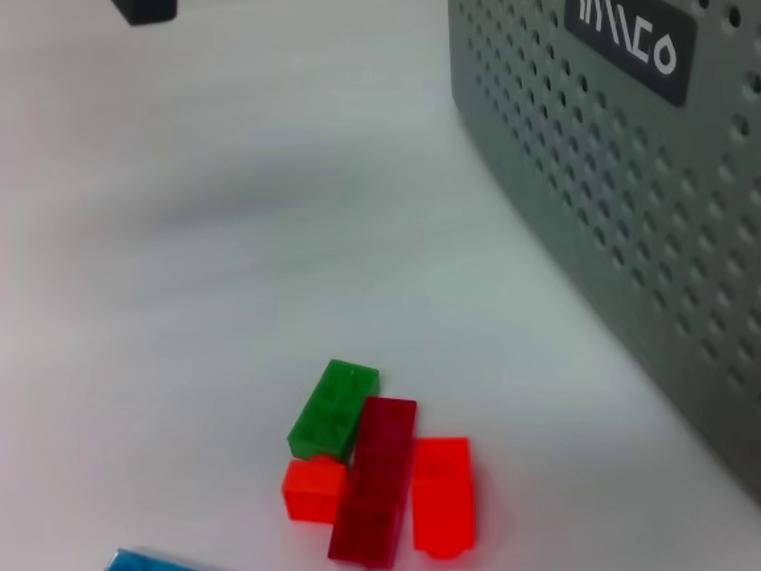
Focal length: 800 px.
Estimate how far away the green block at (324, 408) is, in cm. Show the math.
True span ~ 1.7 cm
Opposite edges: (307, 400), (357, 423)
Apparent span = sqrt((357 - 307)**2 + (423 - 400)**2) = 55 px
Distance = focal length * true span / apparent span = 800 * 1.7 / 55 = 24.7 cm
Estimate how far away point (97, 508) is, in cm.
22.9
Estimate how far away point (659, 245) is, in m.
0.219
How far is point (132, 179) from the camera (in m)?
0.347
